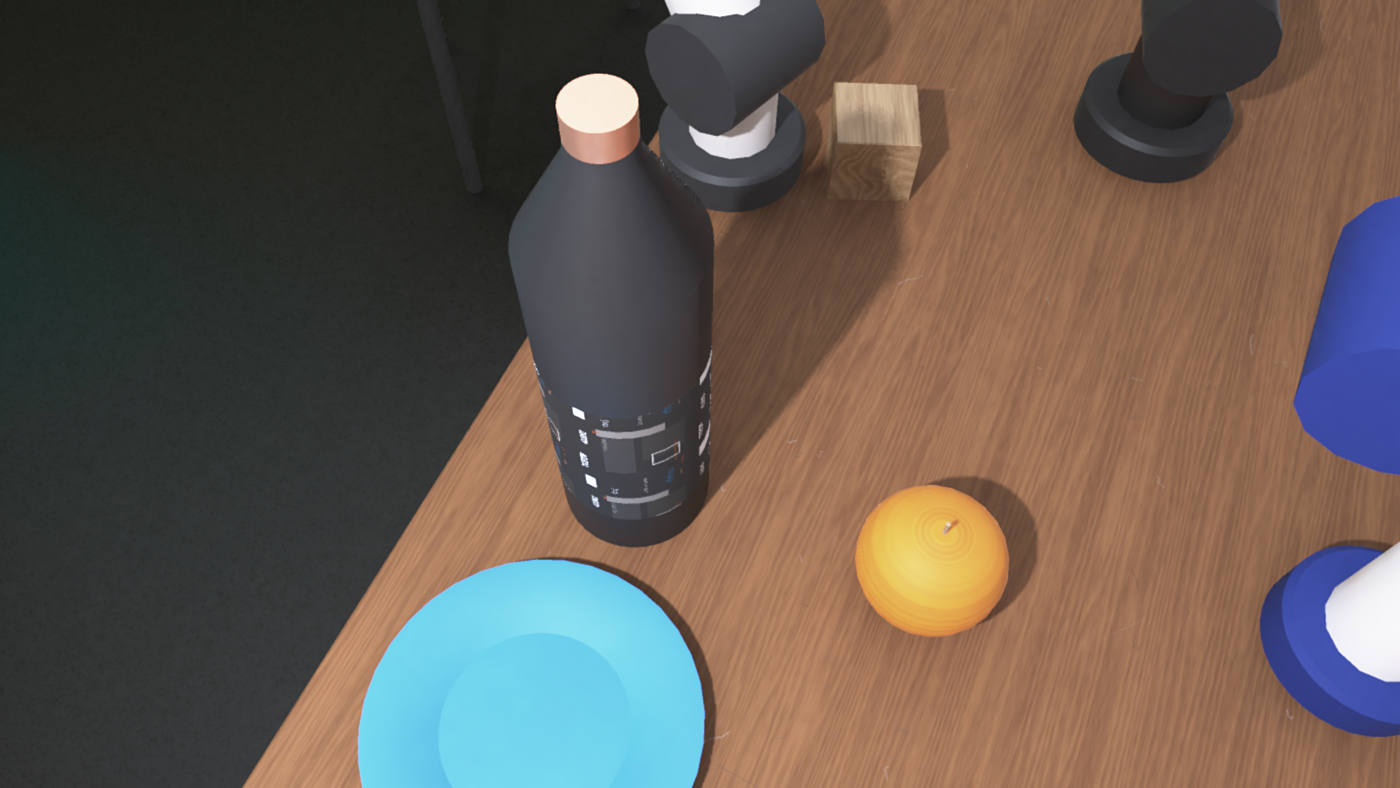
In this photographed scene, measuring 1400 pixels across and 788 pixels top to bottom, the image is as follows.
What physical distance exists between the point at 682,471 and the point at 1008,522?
0.21 meters

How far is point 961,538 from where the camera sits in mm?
564

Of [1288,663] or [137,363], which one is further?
[137,363]

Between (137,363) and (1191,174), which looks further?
(137,363)

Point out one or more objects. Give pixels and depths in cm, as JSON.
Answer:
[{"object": "bottle", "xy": [619, 319], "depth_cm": 44.1}]

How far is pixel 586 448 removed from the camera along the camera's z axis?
1.783 ft

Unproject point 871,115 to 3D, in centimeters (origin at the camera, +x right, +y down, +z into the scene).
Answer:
(11.7, -19.0, 74.3)

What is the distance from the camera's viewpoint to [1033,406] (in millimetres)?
692

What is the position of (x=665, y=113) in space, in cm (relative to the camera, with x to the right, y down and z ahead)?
(-2.5, -20.0, 77.6)

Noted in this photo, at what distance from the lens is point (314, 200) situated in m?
1.87

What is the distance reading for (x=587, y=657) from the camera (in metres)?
0.60

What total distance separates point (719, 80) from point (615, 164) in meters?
0.29

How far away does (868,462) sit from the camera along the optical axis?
671 mm

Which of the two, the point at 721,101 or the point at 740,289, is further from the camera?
the point at 740,289

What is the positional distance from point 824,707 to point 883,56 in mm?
515

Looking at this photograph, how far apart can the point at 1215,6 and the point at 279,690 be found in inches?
52.18

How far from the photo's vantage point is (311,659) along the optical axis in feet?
4.79

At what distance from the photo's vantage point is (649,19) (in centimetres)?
210.8
